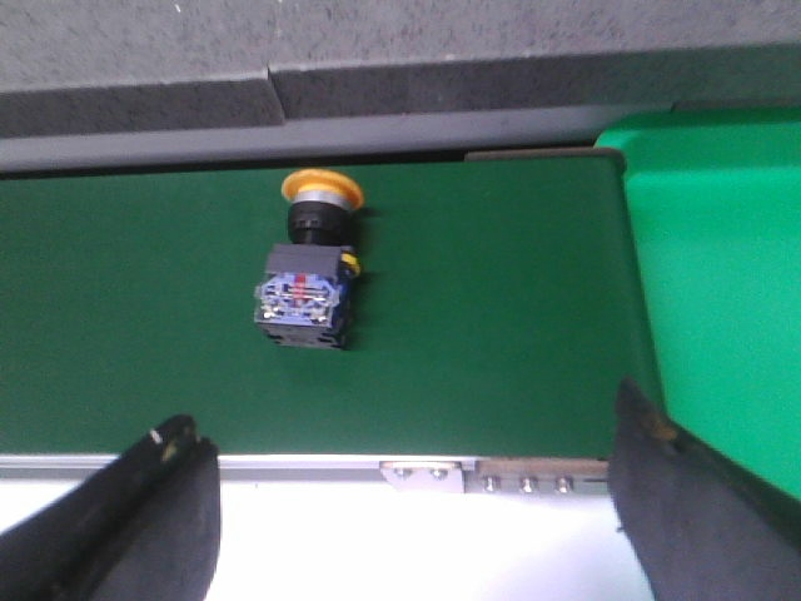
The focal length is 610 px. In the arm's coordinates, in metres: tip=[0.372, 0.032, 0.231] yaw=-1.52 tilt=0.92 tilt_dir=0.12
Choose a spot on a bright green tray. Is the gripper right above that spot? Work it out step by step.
Bright green tray: pixel (714, 178)
Spot straight below the gripper: (458, 584)
Gap right in the image ≈ 0.169 m
Gap up in the image ≈ 0.216 m
Image right, in the arm's axes = (cos(yaw), sin(yaw)) = (cos(-1.52), sin(-1.52)) = (0.051, -0.999)
Image up, in the arm's axes = (-sin(yaw), cos(yaw)) = (0.999, 0.051)
Move = gap right · image right + gap up · image up = 0.169 · (0.051, -0.999) + 0.216 · (0.999, 0.051) = (0.224, -0.158) m
New position = tip + move = (0.372, 0.032) + (0.224, -0.158) = (0.596, -0.126) m
Length of the move = √(0.224² + (-0.158)²) = 0.274 m
Lined up (within 0.02 m)? 0.274 ≥ 0.02, so no
